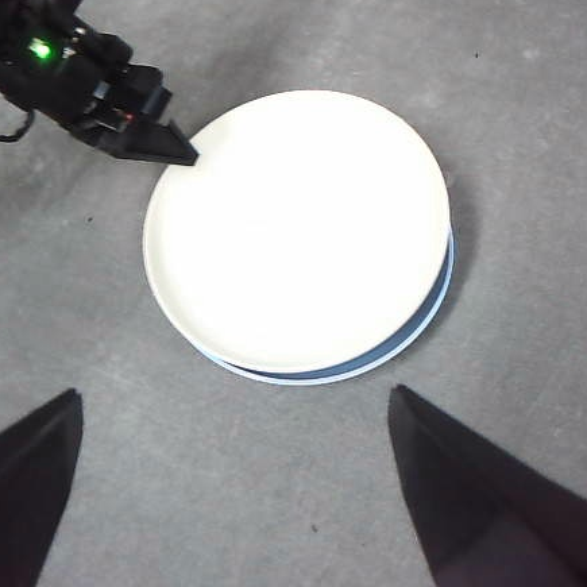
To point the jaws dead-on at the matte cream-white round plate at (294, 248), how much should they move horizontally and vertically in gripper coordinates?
It's 41 millimetres right and 70 millimetres down in the gripper's frame.
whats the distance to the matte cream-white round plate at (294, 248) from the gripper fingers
296 millimetres from the fingertips.
